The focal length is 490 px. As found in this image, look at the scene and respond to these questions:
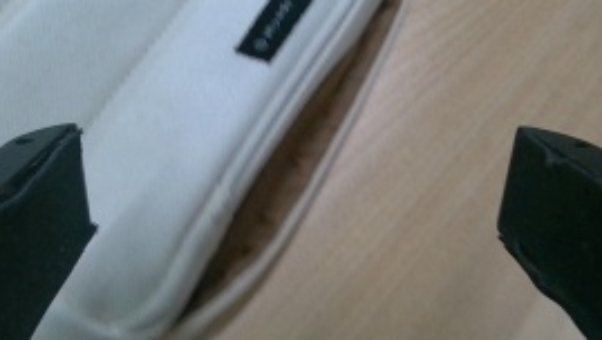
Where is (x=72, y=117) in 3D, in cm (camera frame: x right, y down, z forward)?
(-8.1, -1.9, 16.7)

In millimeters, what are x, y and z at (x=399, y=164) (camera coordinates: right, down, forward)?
(35, -2, 177)

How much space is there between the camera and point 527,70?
19.9cm

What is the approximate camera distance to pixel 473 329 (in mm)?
161

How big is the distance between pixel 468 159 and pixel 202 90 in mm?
100

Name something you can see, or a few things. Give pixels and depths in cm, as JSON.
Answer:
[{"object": "pouch", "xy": [160, 110], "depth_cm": 17.0}]

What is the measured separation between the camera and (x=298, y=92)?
18.0cm

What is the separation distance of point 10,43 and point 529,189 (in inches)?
7.03

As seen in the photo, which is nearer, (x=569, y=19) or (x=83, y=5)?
(x=83, y=5)

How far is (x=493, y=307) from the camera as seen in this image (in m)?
0.164

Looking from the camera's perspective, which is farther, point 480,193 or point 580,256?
point 480,193

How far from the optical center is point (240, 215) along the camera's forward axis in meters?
0.163

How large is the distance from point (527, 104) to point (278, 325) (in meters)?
0.127

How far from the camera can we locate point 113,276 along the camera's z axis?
0.487 feet

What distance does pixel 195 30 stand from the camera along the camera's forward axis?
0.603 ft

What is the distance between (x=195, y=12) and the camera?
7.35 inches

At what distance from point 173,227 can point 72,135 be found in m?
0.073

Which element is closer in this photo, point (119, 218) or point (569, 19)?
point (119, 218)
